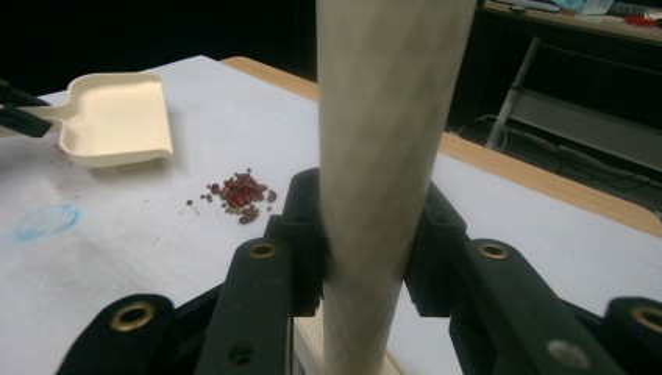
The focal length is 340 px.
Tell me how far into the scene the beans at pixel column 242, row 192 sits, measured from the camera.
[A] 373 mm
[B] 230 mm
A
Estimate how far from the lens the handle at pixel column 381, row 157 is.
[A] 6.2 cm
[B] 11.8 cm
A
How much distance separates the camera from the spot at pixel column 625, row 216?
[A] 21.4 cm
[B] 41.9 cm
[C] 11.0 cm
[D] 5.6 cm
B
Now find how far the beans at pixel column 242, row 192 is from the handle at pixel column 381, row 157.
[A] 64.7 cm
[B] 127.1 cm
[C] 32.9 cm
C
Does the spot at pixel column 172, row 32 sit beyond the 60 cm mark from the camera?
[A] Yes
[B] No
A
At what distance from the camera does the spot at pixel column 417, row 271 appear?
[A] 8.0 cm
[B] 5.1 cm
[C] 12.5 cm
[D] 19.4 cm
A
